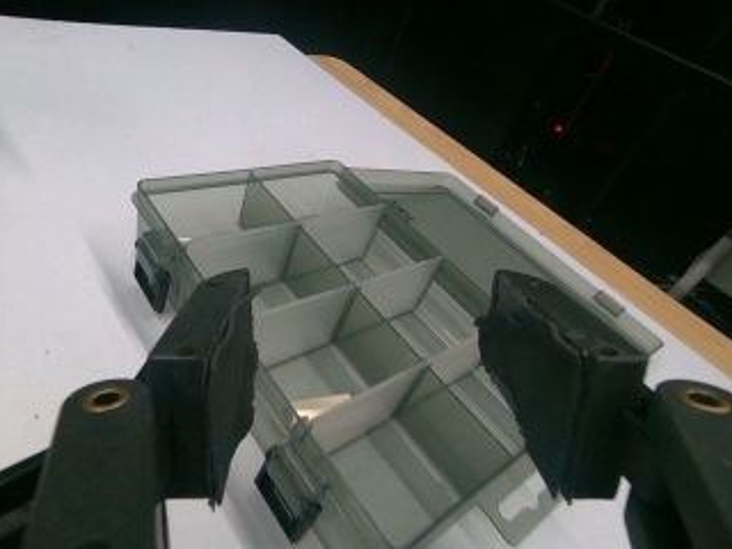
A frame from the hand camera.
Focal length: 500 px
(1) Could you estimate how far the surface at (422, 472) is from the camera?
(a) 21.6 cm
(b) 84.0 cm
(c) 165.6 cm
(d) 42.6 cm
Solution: (a) 21.6 cm
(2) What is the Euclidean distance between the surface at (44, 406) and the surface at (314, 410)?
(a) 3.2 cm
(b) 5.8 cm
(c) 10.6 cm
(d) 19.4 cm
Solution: (c) 10.6 cm
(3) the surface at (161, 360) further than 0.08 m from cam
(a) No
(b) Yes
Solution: (a) No
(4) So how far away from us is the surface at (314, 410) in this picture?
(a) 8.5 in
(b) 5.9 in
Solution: (a) 8.5 in
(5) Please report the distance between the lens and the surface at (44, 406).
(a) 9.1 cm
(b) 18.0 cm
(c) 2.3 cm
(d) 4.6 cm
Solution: (b) 18.0 cm
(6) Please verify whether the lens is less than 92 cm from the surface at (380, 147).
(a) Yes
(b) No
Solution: (a) Yes
